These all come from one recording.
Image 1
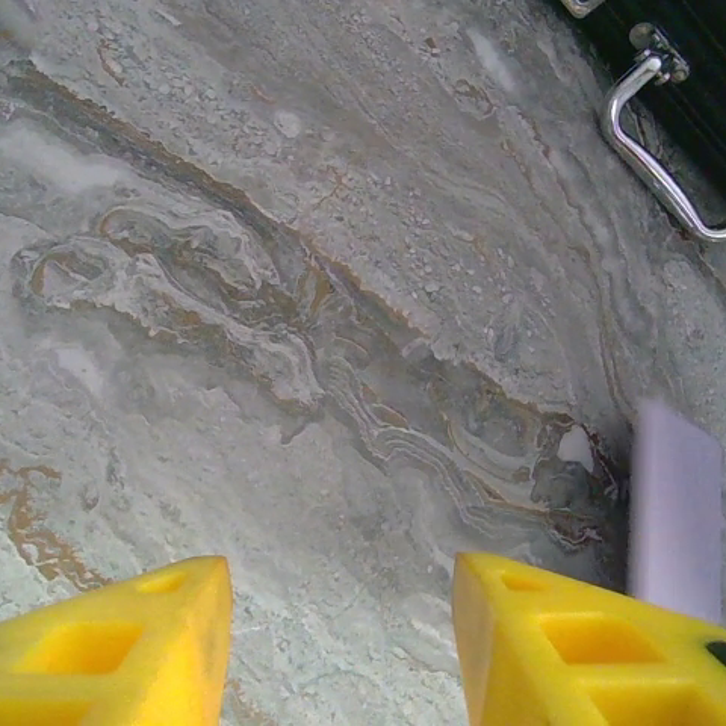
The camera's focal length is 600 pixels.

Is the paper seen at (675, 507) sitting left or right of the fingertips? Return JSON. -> {"estimate": "right"}
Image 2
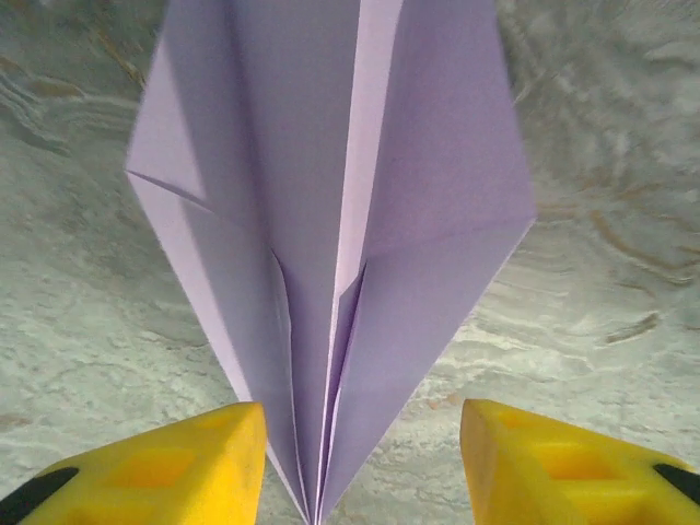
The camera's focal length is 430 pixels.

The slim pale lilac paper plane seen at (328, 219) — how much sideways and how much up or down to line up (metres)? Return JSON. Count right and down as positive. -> {"right_m": -0.009, "down_m": -0.033}
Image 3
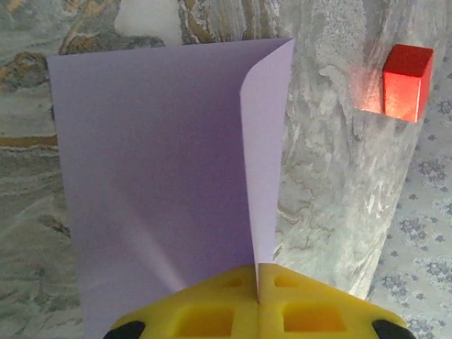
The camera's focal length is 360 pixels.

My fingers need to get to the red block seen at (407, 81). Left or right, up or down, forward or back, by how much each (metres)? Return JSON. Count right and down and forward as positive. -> {"right_m": 0.116, "down_m": 0.000, "forward_m": 0.203}
